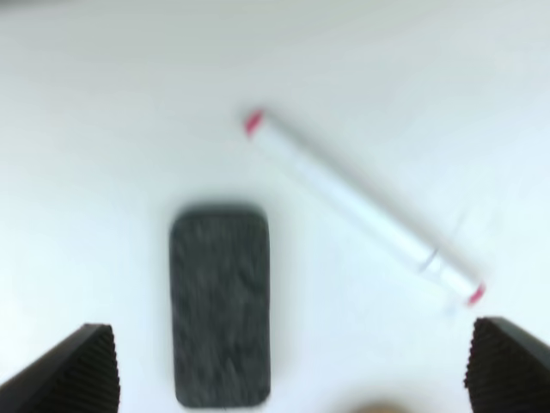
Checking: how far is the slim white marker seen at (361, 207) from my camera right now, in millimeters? About 275mm
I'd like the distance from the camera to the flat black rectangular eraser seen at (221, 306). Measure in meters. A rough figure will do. About 0.27m
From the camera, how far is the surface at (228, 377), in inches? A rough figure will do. About 11in
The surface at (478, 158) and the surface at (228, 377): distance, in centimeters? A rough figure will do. About 17cm
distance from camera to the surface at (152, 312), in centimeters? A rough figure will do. About 28cm
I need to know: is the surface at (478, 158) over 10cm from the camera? Yes
